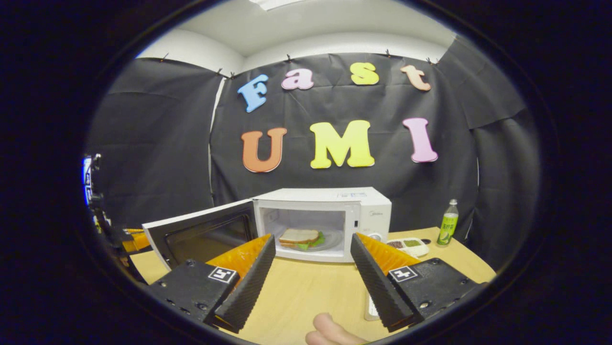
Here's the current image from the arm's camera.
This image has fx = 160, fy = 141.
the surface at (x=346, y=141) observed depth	31.8 in.
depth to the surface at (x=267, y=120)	35.5 in.
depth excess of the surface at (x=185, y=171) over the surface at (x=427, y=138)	6.2 in.
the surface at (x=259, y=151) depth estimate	35.7 in.
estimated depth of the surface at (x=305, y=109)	34.4 in.
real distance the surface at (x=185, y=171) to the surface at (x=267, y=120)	27.2 in.
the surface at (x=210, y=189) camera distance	36.5 in.
